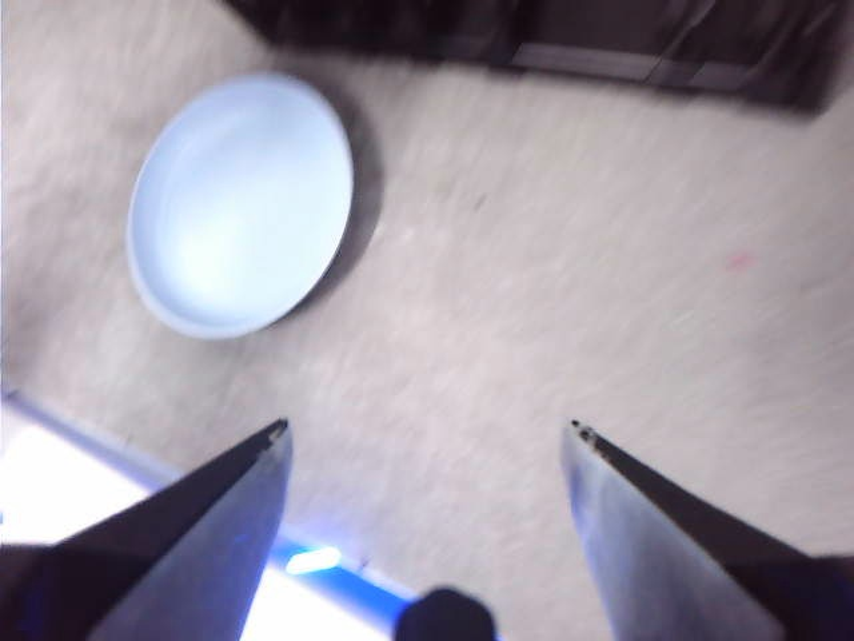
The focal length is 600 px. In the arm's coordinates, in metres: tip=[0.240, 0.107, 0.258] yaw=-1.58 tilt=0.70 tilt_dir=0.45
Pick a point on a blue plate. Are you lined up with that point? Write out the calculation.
Blue plate: pixel (242, 200)
Spot straight below the gripper: (585, 469)
Error right in the image: about -0.250 m
Error up in the image: about 0.200 m
Image right, in the arm's axes = (cos(yaw), sin(yaw)) = (cos(-1.58), sin(-1.58)) = (-0.009, -1.000)
Image up, in the arm's axes = (-sin(yaw), cos(yaw)) = (1.000, -0.009)
Move = error right * image right + error up * image up = -0.250 * (-0.009, -1.000) + 0.200 * (1.000, -0.009) = (0.202, 0.248) m
New position = tip + move = (0.240, 0.107) + (0.202, 0.248) = (0.442, 0.355) m
Distance to move = sqrt(0.202^2 + 0.248^2) = 0.320 m
Lined up (within 0.02 m)? 0.320 >= 0.02, so no
